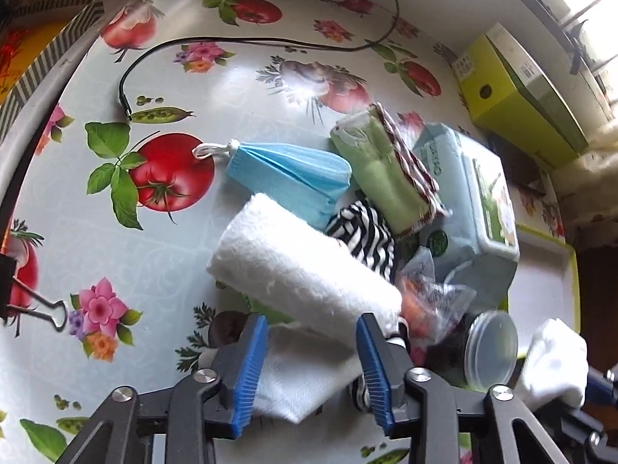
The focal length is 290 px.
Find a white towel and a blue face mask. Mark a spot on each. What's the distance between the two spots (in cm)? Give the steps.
White towel: at (270, 256), depth ≈ 13.5 cm
Blue face mask: at (304, 179), depth ≈ 19.5 cm
Offset across the image ≈ 5.4 cm
Depth offset = 19.5 − 13.5 = 6.0 cm
Distance = √(offset across the image² + depth offset²) = √(5.4² + 6.0²) = 8.1 cm
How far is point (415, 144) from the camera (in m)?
0.282
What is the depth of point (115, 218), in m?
0.171
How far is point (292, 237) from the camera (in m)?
0.141
